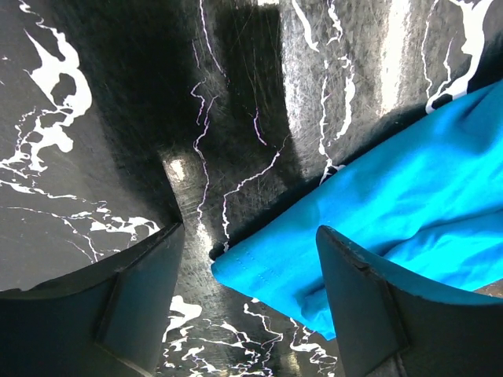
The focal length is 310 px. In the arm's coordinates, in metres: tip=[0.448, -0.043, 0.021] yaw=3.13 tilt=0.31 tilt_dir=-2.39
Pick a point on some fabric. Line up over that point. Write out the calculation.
Fabric: pixel (418, 200)
Going straight down, the gripper lands at: (245, 219)
Error right in the picture ≈ 0.081 m
Error up in the picture ≈ 0.014 m
Picture right, in the arm's axes = (cos(yaw), sin(yaw)) = (cos(3.13), sin(3.13)) = (-1.000, 0.012)
Picture up, in the arm's axes = (-sin(yaw), cos(yaw)) = (-0.012, -1.000)
Move = error right * picture right + error up * picture up = 0.081 * (-1.000, 0.012) + 0.014 * (-0.012, -1.000) = (-0.081, -0.013) m
Target = tip + move = (0.448, -0.043) + (-0.081, -0.013) = (0.367, -0.056) m
Length of the move = sqrt((-0.081)^2 + (-0.013)^2) = 0.082 m
Lined up to begin with (within 0.02 m)? 0.082 >= 0.02, so no
